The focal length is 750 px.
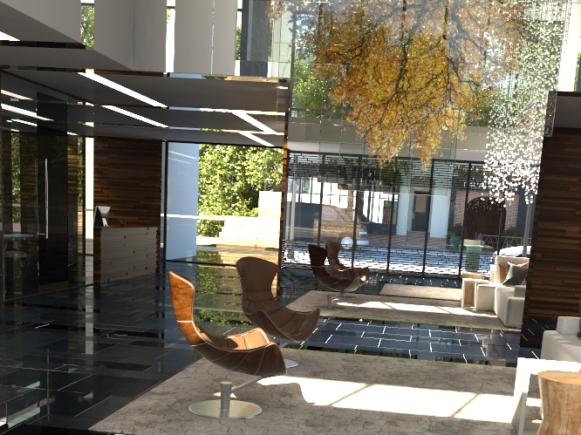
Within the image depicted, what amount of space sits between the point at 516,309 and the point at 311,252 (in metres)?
2.42

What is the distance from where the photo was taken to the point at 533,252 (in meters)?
11.1

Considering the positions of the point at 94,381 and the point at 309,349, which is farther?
the point at 309,349

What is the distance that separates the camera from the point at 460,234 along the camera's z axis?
8475 mm

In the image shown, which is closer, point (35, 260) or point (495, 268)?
point (495, 268)

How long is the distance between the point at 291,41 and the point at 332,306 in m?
2.88

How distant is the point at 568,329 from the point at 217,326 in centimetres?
395

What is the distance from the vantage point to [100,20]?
324 inches

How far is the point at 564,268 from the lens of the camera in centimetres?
1106

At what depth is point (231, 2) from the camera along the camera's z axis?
29.3 ft

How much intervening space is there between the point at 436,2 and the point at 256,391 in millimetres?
4268

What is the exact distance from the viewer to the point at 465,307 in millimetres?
8452

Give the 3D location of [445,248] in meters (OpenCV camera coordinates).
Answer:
(1.75, 0.35, 8.50)

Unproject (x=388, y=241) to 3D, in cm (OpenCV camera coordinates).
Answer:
(112, 28, 861)

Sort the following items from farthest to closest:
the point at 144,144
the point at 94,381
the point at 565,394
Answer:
the point at 144,144 → the point at 94,381 → the point at 565,394

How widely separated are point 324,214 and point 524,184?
224 centimetres

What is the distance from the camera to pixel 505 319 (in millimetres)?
8375

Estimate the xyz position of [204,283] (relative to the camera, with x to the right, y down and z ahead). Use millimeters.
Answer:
(-1528, 1186, 13510)

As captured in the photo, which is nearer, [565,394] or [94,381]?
[565,394]

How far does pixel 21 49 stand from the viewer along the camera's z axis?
8344 millimetres

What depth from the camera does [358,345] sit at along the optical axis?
25.8 ft

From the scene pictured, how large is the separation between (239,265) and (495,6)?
349 cm

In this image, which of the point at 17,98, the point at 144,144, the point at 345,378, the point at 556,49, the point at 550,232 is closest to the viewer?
the point at 345,378
